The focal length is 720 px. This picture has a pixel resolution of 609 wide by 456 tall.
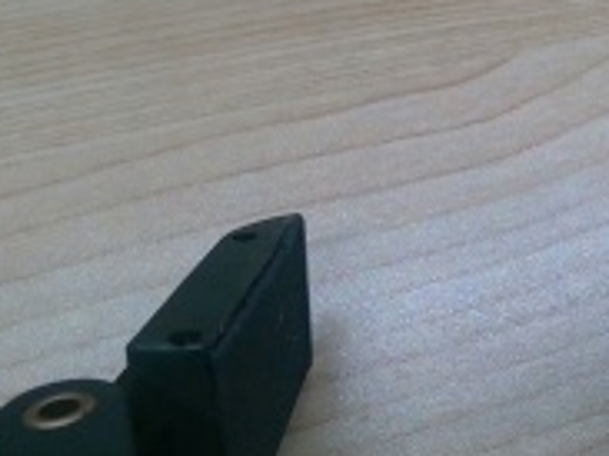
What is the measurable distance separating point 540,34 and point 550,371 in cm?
6.8

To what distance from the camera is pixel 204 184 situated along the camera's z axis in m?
0.130

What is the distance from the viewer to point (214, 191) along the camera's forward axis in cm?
12.9

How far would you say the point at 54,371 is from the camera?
0.117 m

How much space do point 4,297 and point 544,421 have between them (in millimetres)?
86

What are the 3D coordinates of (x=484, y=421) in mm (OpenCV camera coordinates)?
(26, 28, 102)

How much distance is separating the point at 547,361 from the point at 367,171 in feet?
0.147

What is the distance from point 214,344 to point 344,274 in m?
0.049

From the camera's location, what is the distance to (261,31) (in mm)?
146

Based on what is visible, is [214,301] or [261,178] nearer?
[214,301]

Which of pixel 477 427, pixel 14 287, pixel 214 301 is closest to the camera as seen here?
pixel 214 301

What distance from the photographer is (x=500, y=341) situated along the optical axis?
0.353 feet

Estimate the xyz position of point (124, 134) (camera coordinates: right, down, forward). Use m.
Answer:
(-0.031, -0.017, 0.138)

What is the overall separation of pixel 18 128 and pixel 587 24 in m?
0.108

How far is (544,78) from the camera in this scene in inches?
5.13

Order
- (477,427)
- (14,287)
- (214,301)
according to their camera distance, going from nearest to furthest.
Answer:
(214,301) < (477,427) < (14,287)

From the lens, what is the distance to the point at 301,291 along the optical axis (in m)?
0.094

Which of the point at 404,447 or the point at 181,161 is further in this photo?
the point at 181,161

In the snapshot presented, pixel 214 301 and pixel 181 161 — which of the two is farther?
pixel 181 161

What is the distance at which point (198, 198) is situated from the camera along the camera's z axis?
0.422 ft

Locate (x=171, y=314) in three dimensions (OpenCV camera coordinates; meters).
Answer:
(-0.013, 0.009, 0.077)

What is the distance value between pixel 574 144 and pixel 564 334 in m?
0.036

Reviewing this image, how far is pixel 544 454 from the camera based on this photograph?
98mm
